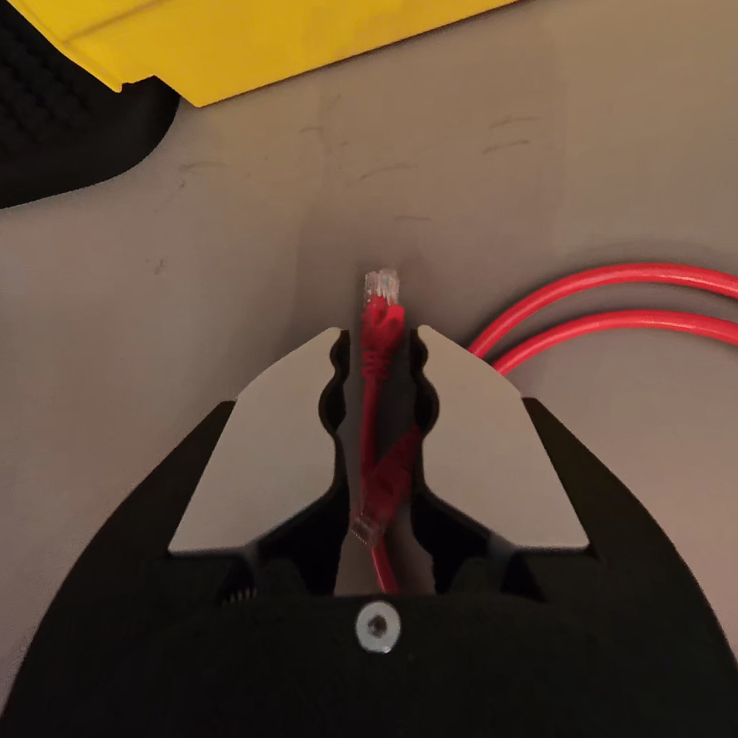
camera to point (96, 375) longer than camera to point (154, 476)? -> Yes
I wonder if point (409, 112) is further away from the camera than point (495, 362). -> Yes
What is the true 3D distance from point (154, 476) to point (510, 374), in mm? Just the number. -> 110
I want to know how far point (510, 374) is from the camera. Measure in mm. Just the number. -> 135
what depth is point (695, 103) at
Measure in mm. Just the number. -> 123
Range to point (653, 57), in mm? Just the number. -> 128
